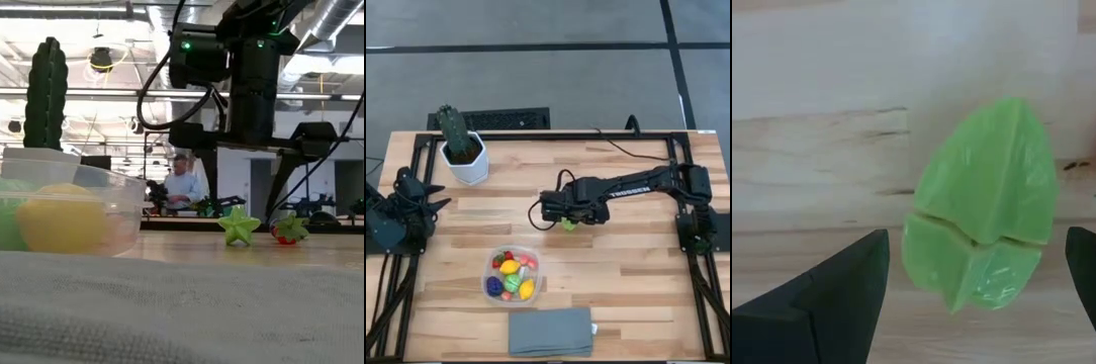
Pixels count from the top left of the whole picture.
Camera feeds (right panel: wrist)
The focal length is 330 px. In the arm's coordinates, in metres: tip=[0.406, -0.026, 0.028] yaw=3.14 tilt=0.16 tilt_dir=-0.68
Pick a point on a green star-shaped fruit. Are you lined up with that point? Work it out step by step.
Green star-shaped fruit: pixel (984, 206)
Going straight down, the gripper lands at: (979, 240)
Gap right in the image ≈ 0.001 m
Gap up in the image ≈ 0.013 m
Image right, in the arm's axes = (cos(yaw), sin(yaw)) = (cos(3.14), sin(3.14)) = (-1.000, 0.002)
Image up, in the arm's axes = (-sin(yaw), cos(yaw)) = (-0.002, -1.000)
Move = gap right × image right + gap up × image up = 0.001 × (-1.000, 0.002) + 0.013 × (-0.002, -1.000) = (-0.001, -0.013) m
Target = tip + move = (0.406, -0.026) + (-0.001, -0.013) = (0.405, -0.039) m
Length of the move = √((-0.001)² + (-0.013)²) = 0.013 m
Lined up (within 0.02 m)? 0.013 < 0.02, so yes
